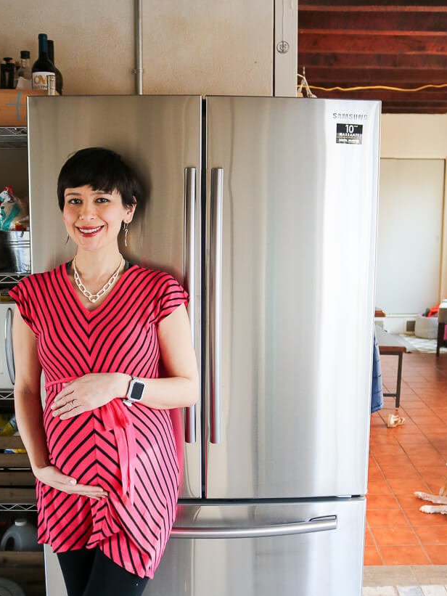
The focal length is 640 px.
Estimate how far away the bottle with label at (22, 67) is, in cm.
211.7
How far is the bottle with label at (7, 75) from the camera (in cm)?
215.0
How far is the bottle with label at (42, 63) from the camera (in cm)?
201.4
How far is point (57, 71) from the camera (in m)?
2.049
